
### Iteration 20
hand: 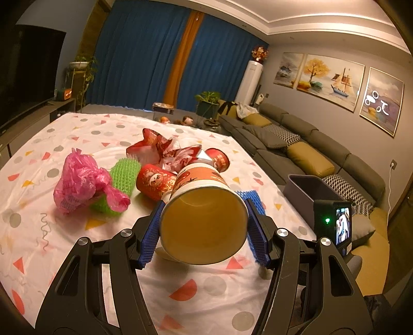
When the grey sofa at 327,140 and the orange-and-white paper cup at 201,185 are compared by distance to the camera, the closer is the orange-and-white paper cup.
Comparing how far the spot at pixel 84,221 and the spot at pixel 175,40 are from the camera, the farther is the spot at pixel 175,40.
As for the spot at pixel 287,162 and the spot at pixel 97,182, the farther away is the spot at pixel 287,162.

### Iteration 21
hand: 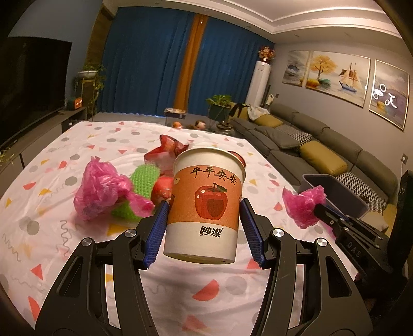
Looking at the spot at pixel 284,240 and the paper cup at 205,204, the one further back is the paper cup at 205,204.
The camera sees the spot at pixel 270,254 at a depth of 6.3 centimeters.

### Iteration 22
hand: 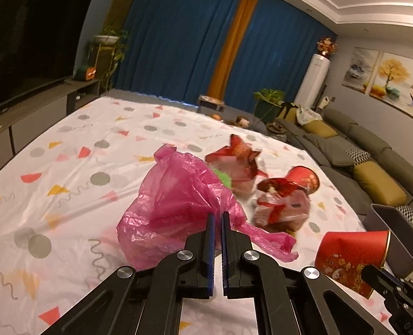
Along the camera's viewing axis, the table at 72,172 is 24.3 centimeters out.

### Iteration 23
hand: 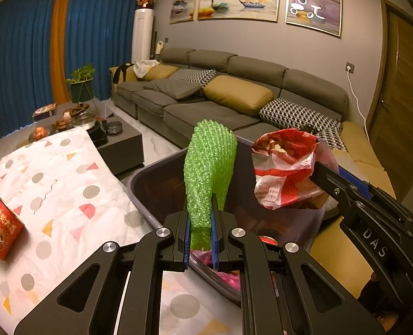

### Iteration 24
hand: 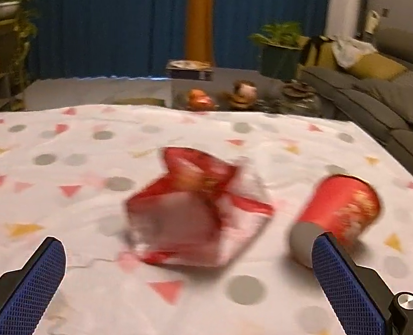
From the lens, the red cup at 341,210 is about 24.6 centimeters away.

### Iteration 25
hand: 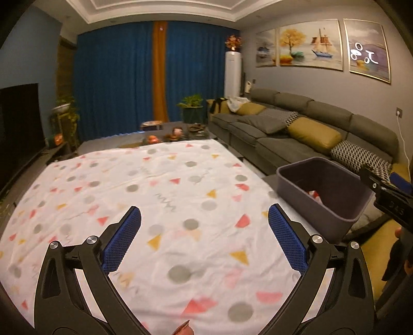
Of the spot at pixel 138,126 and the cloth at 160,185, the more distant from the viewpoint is the spot at pixel 138,126.
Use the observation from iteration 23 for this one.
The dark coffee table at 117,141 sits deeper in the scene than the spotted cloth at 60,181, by 58.1 centimeters.
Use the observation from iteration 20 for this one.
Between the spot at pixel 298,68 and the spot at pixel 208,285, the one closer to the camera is the spot at pixel 208,285.
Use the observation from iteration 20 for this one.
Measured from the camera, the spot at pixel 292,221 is 32.6 centimeters away.
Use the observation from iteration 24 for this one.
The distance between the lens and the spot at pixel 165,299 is 21.7 centimeters.
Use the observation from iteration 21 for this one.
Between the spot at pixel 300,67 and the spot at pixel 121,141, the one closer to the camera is the spot at pixel 121,141.
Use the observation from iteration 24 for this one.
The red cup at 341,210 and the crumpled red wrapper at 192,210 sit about 12.7 centimeters from each other.
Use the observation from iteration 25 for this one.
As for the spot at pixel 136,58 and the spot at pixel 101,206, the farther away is the spot at pixel 136,58.
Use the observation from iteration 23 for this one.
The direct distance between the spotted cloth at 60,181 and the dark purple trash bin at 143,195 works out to 18.9 centimeters.
